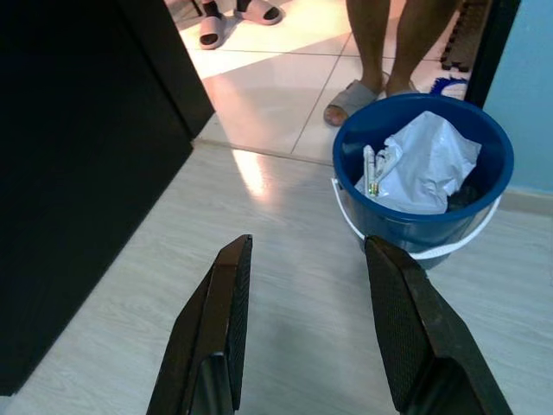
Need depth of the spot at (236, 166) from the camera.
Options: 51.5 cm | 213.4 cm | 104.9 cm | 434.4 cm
104.9 cm
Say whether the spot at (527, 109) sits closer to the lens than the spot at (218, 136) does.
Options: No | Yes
Yes
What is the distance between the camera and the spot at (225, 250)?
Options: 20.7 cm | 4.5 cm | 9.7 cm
9.7 cm
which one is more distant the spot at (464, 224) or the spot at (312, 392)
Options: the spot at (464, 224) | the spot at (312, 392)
the spot at (312, 392)
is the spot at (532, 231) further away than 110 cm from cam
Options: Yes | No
No
